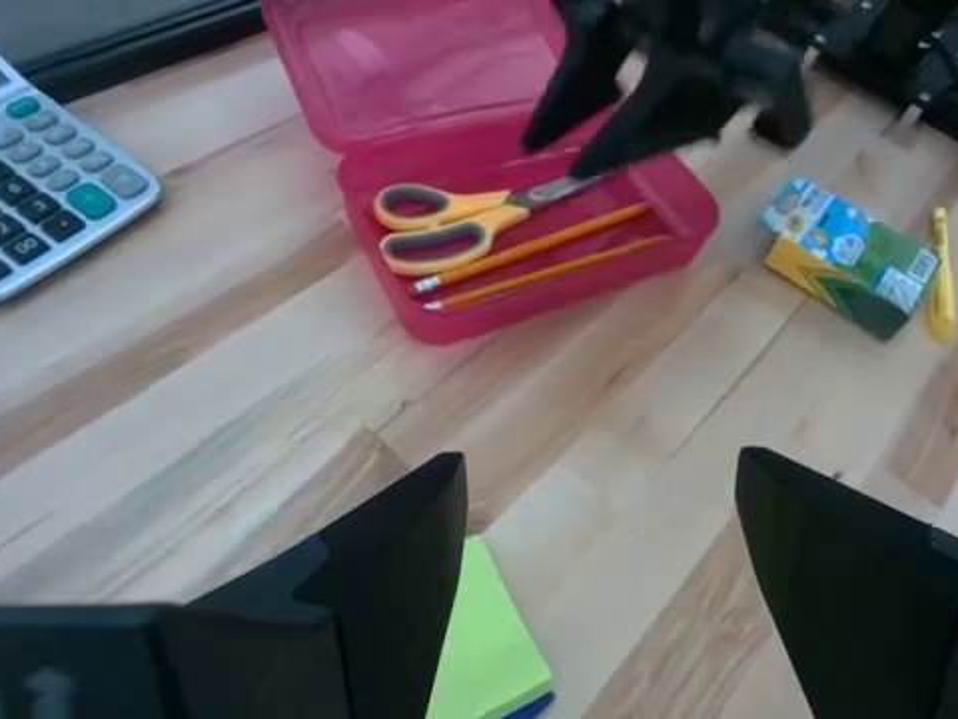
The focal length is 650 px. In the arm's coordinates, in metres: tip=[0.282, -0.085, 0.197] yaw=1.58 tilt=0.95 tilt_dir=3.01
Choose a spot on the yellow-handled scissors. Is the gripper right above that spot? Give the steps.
Yellow-handled scissors: at (464, 220)
Spot straight below the gripper: (472, 669)
Offset right in the image ≈ -0.022 m
Offset up in the image ≈ 0.264 m
Image right, in the arm's axes = (cos(yaw), sin(yaw)) = (cos(1.58), sin(1.58)) = (-0.009, 1.000)
Image up, in the arm's axes = (-sin(yaw), cos(yaw)) = (-1.000, -0.009)
Move = offset right × image right + offset up × image up = -0.022 × (-0.009, 1.000) + 0.264 × (-1.000, -0.009) = (-0.264, -0.024) m
New position = tip + move = (0.282, -0.085) + (-0.264, -0.024) = (0.018, -0.109) m
Length of the move = √((-0.264)² + (-0.024)²) = 0.265 m
Lined up (within 0.02 m)? 0.265 ≥ 0.02, so no
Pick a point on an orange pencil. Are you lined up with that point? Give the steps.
Orange pencil: at (481, 292)
Spot straight below the gripper: (472, 669)
Offset right in the image ≈ -0.006 m
Offset up in the image ≈ 0.212 m
Image right, in the arm's axes = (cos(yaw), sin(yaw)) = (cos(1.58), sin(1.58)) = (-0.009, 1.000)
Image up, in the arm's axes = (-sin(yaw), cos(yaw)) = (-1.000, -0.009)
Move = offset right × image right + offset up × image up = -0.006 × (-0.009, 1.000) + 0.212 × (-1.000, -0.009) = (-0.212, -0.008) m
New position = tip + move = (0.282, -0.085) + (-0.212, -0.008) = (0.070, -0.093) m
Length of the move = √((-0.212)² + (-0.008)²) = 0.212 m
Lined up (within 0.02 m)? 0.212 ≥ 0.02, so no
